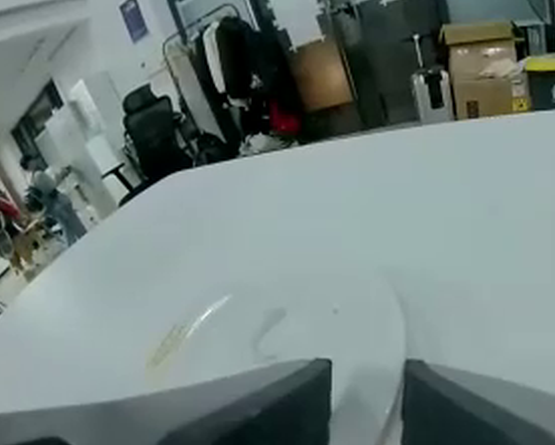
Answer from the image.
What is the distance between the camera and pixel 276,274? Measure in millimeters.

246 millimeters.

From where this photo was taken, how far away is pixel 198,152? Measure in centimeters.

316.1 centimeters.

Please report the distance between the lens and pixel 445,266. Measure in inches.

6.7 inches.

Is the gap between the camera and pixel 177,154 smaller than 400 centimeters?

Yes.

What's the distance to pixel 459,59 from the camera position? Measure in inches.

67.2 inches.

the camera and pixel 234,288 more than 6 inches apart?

Yes.

